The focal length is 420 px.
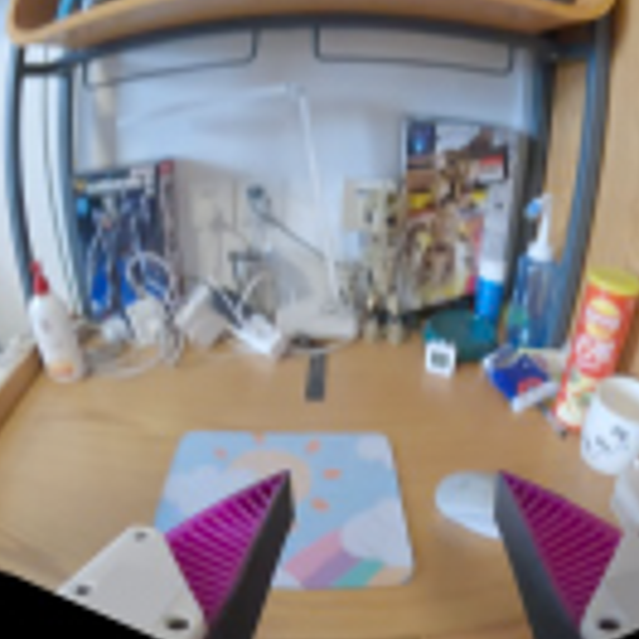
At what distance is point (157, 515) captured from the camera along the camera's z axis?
397 millimetres

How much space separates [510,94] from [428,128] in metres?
0.199

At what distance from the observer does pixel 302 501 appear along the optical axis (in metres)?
0.417

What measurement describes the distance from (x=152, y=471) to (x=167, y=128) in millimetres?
577

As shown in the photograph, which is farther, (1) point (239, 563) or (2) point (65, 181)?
(2) point (65, 181)

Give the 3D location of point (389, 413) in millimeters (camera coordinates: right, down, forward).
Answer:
(90, 124, 542)

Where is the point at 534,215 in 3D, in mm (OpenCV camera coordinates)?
(302, -150, 535)

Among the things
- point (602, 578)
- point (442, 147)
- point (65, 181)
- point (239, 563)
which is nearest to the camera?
point (602, 578)

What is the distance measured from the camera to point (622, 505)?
13.11 inches

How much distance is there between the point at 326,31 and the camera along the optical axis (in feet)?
1.926

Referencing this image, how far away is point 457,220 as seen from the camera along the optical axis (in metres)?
0.674

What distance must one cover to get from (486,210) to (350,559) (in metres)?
0.575

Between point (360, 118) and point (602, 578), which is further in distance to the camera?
point (360, 118)

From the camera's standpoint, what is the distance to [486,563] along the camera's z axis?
0.326m

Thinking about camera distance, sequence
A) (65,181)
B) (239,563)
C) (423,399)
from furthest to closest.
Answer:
(65,181) > (423,399) > (239,563)

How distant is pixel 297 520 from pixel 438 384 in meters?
0.297

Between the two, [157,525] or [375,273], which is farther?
[375,273]

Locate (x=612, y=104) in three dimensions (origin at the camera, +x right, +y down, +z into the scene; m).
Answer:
(0.393, -0.305, 0.426)

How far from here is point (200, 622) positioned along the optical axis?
2.67 inches

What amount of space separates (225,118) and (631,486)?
0.808m

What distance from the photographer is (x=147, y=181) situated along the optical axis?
65.2 centimetres

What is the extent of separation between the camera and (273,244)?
0.772m

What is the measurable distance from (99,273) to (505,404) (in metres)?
0.738
